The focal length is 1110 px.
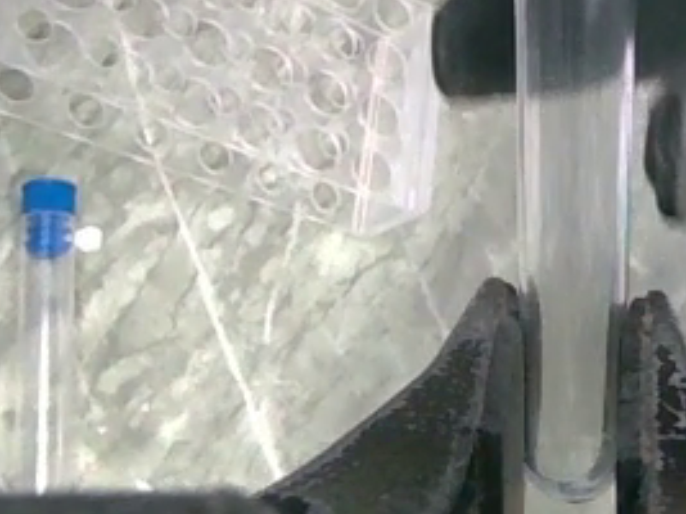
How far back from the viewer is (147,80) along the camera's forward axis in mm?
349

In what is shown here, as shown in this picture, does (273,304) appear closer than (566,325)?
No

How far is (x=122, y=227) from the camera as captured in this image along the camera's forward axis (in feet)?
1.10

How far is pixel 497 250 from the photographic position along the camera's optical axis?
16.06 inches

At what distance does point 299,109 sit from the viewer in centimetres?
37.6

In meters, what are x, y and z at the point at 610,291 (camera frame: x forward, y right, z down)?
(0.117, 0.029, 0.004)

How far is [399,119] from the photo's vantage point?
0.40 meters

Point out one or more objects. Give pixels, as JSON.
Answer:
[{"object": "clear plastic tube tray", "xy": [204, 21]}, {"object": "clear blue-capped tube", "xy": [576, 124]}]

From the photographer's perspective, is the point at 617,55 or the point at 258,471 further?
the point at 258,471

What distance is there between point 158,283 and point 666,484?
265mm

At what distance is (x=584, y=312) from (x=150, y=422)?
223 millimetres

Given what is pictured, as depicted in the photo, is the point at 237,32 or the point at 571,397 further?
the point at 237,32

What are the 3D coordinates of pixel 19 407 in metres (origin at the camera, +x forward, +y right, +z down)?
(0.309, -0.077, 0.037)

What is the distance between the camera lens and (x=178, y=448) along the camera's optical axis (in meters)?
0.33

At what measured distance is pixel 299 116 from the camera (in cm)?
37.6

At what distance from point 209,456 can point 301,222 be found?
78 millimetres

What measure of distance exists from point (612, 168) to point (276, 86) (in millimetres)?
270

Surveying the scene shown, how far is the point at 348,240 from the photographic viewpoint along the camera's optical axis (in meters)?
0.37
